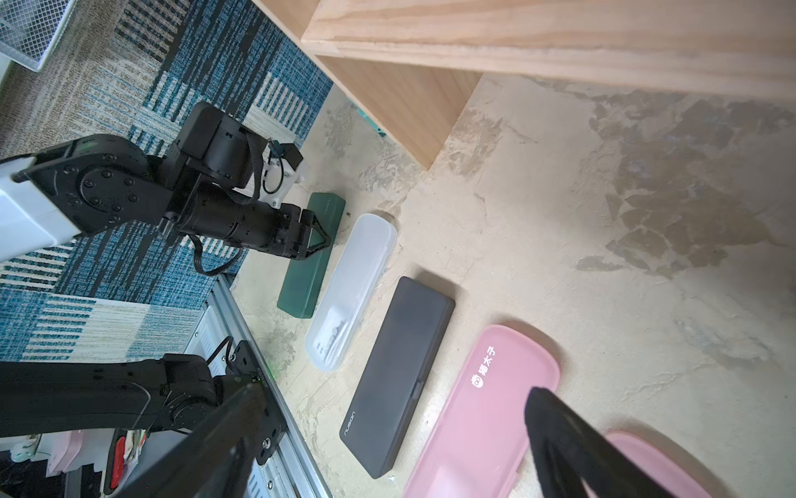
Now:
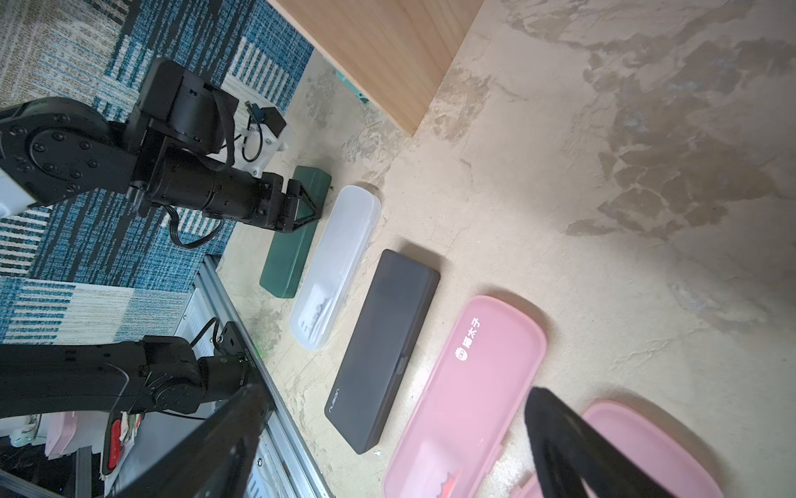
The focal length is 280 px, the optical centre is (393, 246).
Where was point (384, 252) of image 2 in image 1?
[401, 278]
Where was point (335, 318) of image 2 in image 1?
[350, 341]
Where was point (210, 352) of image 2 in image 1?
[223, 371]
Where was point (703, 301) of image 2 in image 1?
[708, 337]
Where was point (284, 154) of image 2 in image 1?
[301, 183]
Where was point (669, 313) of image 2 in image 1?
[676, 348]
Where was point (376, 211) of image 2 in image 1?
[392, 239]
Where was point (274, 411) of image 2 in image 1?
[285, 432]
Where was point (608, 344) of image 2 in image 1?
[619, 376]
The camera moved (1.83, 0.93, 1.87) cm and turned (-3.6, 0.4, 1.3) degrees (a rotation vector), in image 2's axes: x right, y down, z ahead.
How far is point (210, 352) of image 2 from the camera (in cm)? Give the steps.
Match in image 1: (223, 371)
Lens distortion: small, but non-square pixels can throw off triangulation
Depth by eye ≈ 54.7 cm
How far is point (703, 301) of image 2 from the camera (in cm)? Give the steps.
Match in image 1: (708, 337)
Lens distortion: small
With the camera's turn undone = (708, 337) rotated by (3.6, -0.4, -1.3) degrees = (700, 310)
Disparity in y = 310 − 301 = 9 px, too small to triangulate
Depth by eye ≈ 18.9 cm
